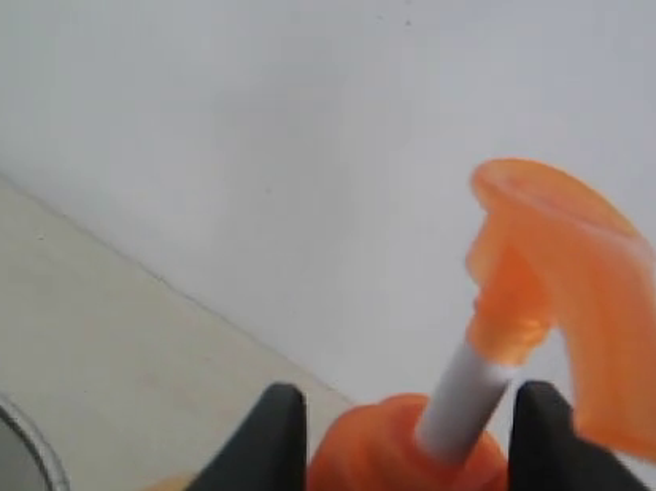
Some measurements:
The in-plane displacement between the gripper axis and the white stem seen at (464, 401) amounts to 0.8 centimetres right and 0.8 centimetres up.
